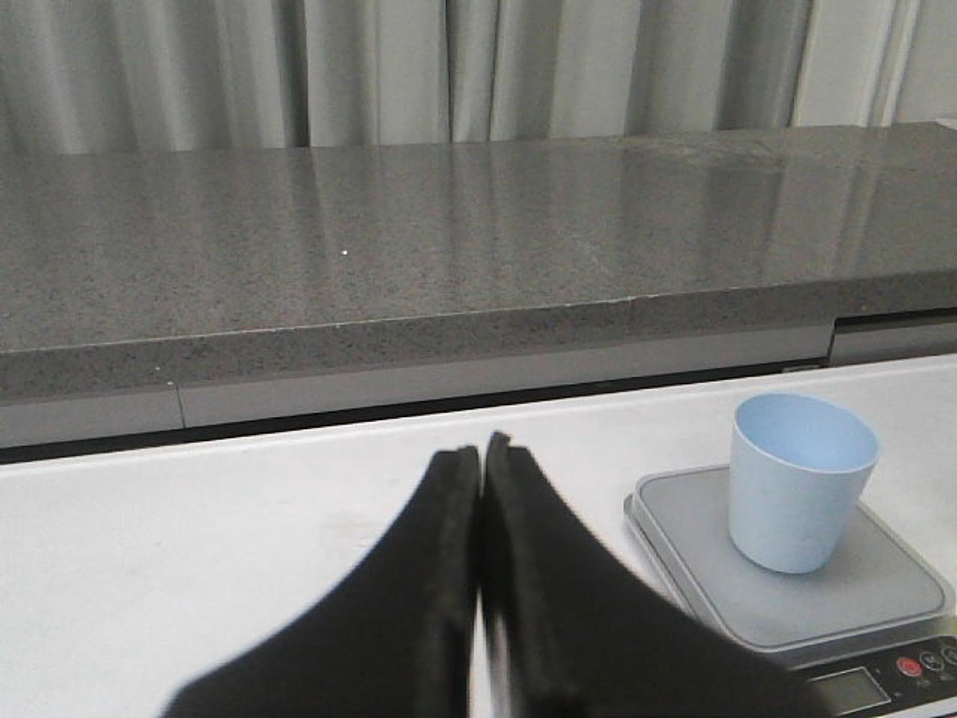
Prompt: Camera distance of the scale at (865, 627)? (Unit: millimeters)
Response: 387

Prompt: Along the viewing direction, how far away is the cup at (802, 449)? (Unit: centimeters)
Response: 42.9

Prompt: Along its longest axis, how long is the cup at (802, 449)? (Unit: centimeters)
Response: 9.8

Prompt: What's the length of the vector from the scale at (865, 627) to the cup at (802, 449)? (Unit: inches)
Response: 3.8

